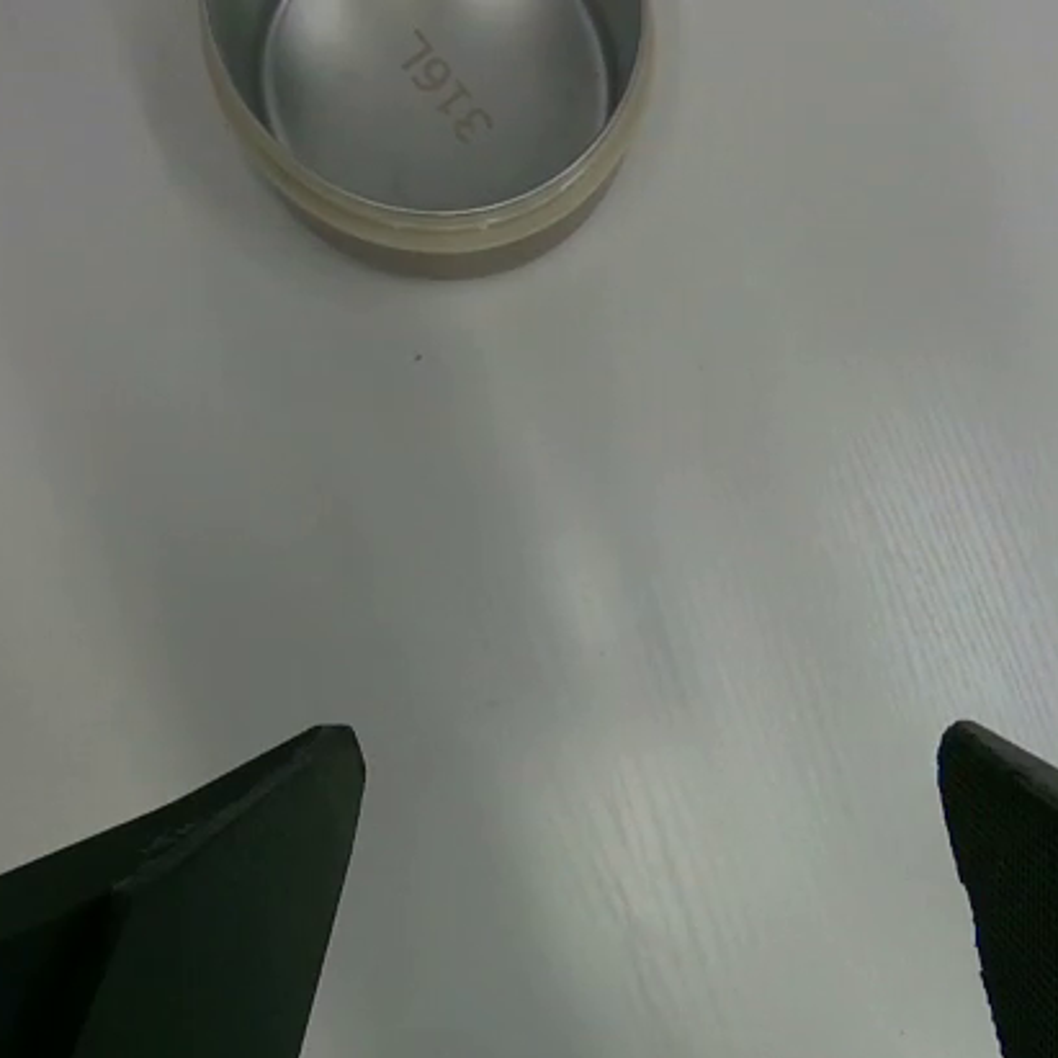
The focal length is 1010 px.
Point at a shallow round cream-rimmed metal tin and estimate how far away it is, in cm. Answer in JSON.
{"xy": [446, 135], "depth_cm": 29.5}
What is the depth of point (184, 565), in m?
0.294
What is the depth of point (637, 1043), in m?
0.318
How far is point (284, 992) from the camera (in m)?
0.120
